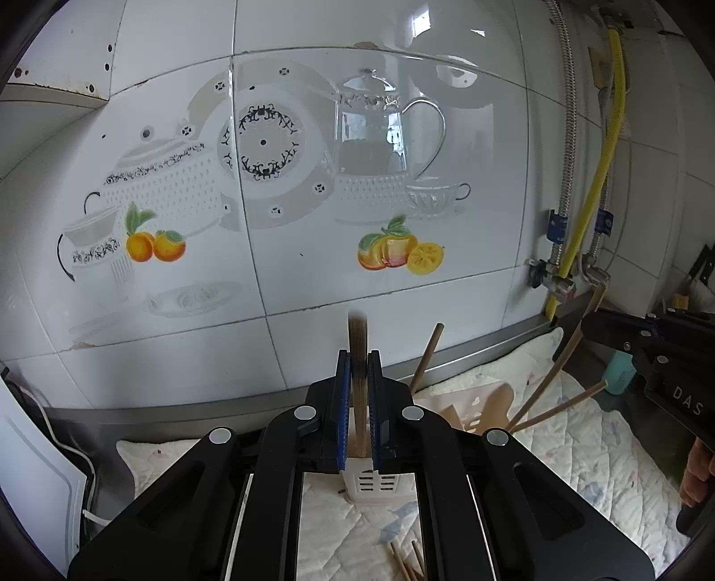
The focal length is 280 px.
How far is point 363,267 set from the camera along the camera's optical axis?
27.5cm

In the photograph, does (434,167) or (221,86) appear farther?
(434,167)

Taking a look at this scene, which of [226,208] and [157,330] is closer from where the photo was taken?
[226,208]

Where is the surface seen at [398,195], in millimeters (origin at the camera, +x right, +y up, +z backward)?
(37, 89, -252)

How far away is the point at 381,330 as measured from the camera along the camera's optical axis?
32.0cm

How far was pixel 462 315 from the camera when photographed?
0.353 metres

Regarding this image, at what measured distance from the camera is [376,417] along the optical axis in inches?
3.14

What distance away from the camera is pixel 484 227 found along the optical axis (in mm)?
300

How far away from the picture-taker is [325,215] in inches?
9.44

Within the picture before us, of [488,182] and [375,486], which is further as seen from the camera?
[488,182]

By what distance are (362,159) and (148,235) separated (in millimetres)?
207

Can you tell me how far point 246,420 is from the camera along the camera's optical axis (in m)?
0.285

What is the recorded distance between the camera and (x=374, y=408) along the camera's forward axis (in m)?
0.085

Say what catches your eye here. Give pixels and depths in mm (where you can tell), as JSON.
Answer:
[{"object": "quilted mat", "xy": [595, 452]}, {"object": "utensil holder", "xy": [374, 483], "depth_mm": 235}, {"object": "tiled wall", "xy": [313, 179], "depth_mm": 222}]

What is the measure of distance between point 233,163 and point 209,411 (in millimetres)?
279

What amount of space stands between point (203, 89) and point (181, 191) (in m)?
0.091

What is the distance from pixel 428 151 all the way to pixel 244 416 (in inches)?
13.95

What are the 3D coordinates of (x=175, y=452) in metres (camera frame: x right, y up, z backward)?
(-0.250, -0.223, -0.262)
